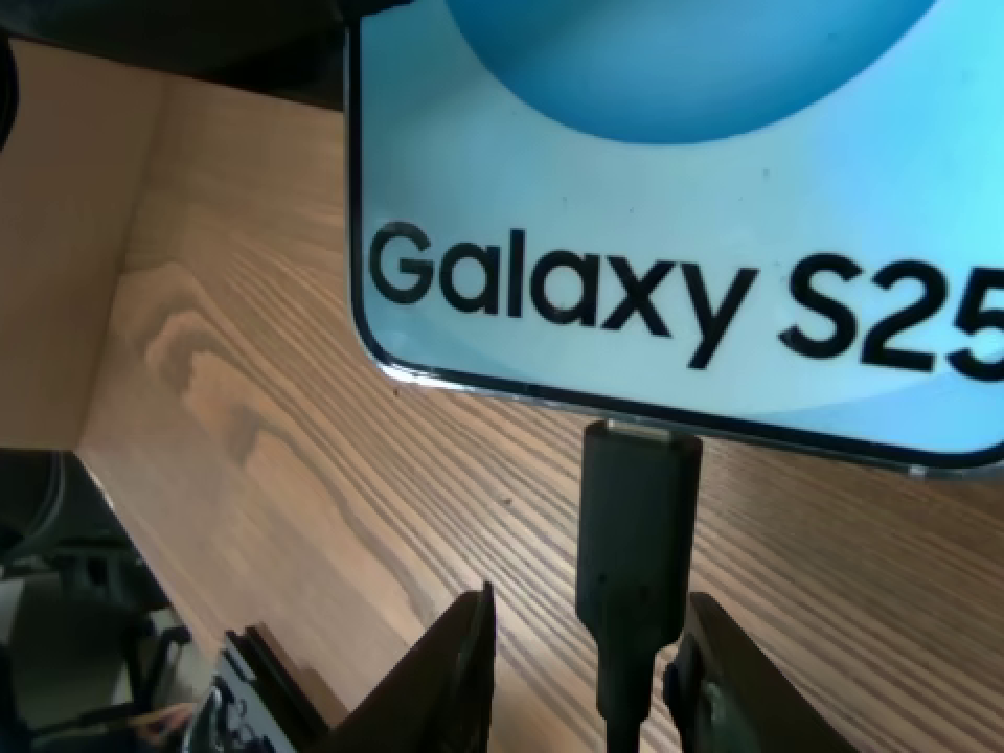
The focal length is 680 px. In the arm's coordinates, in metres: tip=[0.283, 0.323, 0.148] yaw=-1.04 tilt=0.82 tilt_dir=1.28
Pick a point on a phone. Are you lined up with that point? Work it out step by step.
Phone: at (735, 218)
Where the gripper would land if lowered straight down: (872, 536)
Gap right in the picture ≈ 0.035 m (measured in the arm's xy plane; from this camera angle, the point appears left of the landing spot)
Gap up in the picture ≈ 0.043 m
Picture right, in the arm's axes = (cos(yaw), sin(yaw)) = (cos(-1.04), sin(-1.04)) = (0.506, -0.862)
Picture up, in the arm's axes = (-sin(yaw), cos(yaw)) = (0.862, 0.506)
Move = gap right × picture right + gap up × picture up = 0.035 × (0.506, -0.862) + 0.043 × (0.862, 0.506) = (0.055, -0.008) m
Goal = tip + move = (0.283, 0.323) + (0.055, -0.008) = (0.338, 0.315) m
Distance to move = √(0.055² + (-0.008)²) = 0.056 m
Lined up (within 0.02 m)? 0.056 ≥ 0.02, so no
